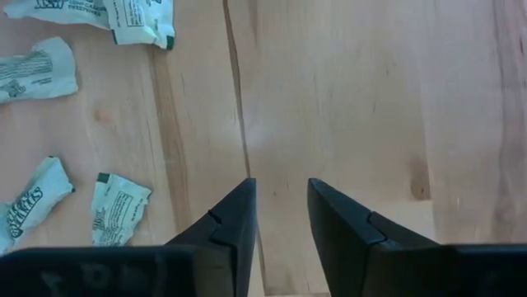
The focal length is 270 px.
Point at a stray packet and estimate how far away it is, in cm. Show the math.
Location: (119, 202)
Edge pixels: (91, 205), (138, 222)
Size in the image = √((138 - 91)² + (222 - 205)²) = 50 px
Physical size ≈ 2.6 cm
Depth = focal length · physical size / size in the image = 270 · 2.6 / 50 = 14.0 cm
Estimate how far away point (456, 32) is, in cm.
12.0
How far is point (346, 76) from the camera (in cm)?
12.7
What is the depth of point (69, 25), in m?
0.14
